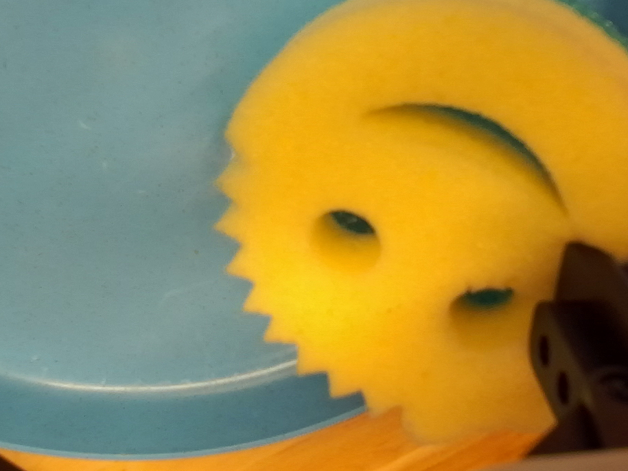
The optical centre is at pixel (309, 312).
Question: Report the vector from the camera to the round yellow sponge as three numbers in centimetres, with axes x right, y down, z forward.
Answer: 3.1, -4.1, 13.1

